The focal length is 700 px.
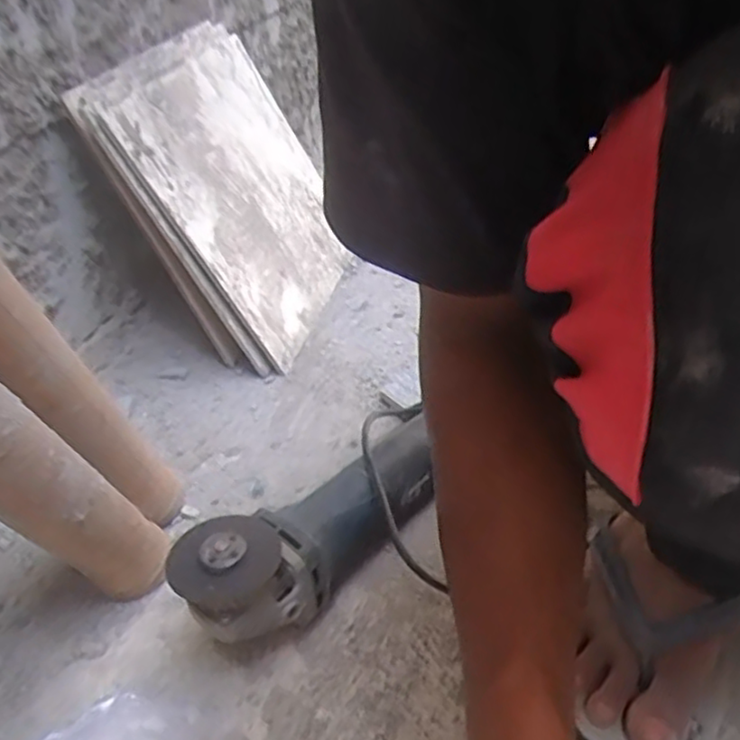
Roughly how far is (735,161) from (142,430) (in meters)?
0.614

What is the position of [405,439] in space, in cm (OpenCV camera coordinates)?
(2.9, 5.7, 57.1)

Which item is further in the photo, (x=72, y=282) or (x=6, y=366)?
(x=72, y=282)

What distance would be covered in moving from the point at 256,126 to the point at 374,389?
1.155 ft

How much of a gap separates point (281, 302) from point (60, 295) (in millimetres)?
219

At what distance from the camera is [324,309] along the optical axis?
839 mm

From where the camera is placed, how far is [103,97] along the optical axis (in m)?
0.645

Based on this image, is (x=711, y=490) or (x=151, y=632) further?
(x=151, y=632)

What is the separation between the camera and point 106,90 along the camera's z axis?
0.656 m

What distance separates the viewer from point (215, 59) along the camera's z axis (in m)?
0.798

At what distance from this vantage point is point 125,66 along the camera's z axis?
69.8cm

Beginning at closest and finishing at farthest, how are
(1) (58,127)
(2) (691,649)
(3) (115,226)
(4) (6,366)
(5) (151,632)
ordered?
(4) (6,366), (2) (691,649), (5) (151,632), (1) (58,127), (3) (115,226)

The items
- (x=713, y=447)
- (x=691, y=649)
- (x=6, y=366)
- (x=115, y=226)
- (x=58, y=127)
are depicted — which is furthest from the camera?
(x=115, y=226)

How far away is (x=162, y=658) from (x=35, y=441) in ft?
0.645

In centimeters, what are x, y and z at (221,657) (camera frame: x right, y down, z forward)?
(-10.2, 19.7, 48.2)

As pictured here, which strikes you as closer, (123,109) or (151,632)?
(151,632)

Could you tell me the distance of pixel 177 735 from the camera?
0.383 m

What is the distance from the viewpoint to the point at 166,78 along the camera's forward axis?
71.0 centimetres

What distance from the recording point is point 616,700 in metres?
0.431

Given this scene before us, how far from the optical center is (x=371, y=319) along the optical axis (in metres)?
0.822

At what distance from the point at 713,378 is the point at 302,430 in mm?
541

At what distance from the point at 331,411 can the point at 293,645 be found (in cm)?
25.4

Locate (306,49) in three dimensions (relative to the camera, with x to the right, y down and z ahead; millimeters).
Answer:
(-105, -528, 1158)
